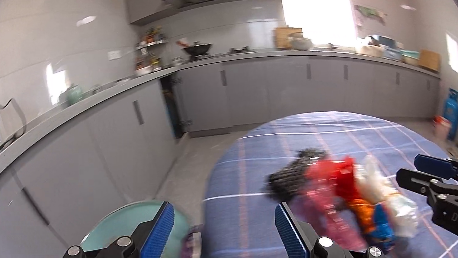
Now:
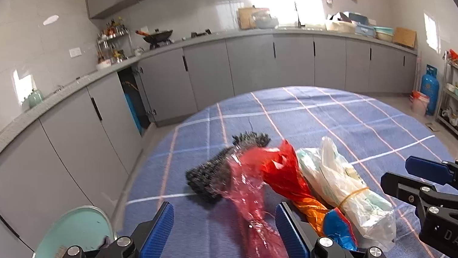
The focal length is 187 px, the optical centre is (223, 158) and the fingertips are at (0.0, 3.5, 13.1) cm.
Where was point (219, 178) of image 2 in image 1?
[298, 180]
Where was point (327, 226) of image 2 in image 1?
[375, 216]
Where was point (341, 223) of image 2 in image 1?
[383, 213]
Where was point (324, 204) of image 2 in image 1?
[370, 202]
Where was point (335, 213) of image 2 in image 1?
[379, 206]
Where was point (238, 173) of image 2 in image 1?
[314, 177]
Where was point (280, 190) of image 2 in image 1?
[339, 192]
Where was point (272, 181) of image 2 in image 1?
[336, 185]
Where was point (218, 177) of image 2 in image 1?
[297, 180]
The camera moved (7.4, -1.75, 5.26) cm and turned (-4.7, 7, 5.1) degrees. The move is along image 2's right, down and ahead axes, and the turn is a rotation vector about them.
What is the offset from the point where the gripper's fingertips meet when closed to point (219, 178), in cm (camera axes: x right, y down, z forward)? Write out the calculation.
Same point in image 1: (298, 180)
Lens distortion: too large to triangulate
Estimated depth ≈ 18.0 cm
Right of the camera = (x − centre x) × depth / focal length = (219 − 223) × 18.0 / 187 = -0.4 cm
Down from the camera = (y − centre y) × depth / focal length = (178 − 158) × 18.0 / 187 = 1.9 cm
From the fingertips = (right, down, depth) − fingertips = (-0.4, 1.9, 18.0) − (0.0, 3.5, 13.1) = (-0.4, -1.6, 4.9) cm
If I closed now, would that point be between the fingertips? no
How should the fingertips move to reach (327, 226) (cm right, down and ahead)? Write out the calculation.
Same point in image 1: (375, 216)
Lens distortion: too large to triangulate
Estimated depth ≈ 12.6 cm
Right of the camera ≈ 8.3 cm
Down from the camera ≈ 5.4 cm
From the fingertips = (right, down, depth) − fingertips = (8.3, 5.4, 12.6) − (0.0, 3.5, 13.1) = (8.3, 1.9, -0.5) cm
If I closed now, would that point be between the fingertips? no
